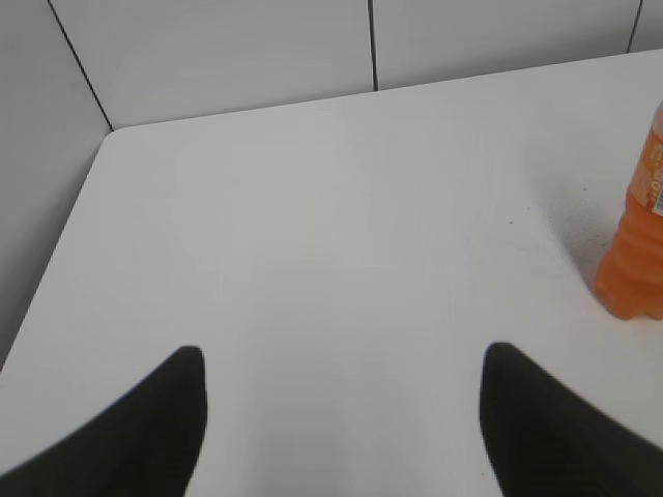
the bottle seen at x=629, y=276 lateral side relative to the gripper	right
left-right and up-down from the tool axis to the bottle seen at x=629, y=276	21cm to the right, 9cm down
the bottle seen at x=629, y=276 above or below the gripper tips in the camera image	above
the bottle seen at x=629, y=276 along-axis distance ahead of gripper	23cm
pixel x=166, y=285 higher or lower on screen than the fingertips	higher
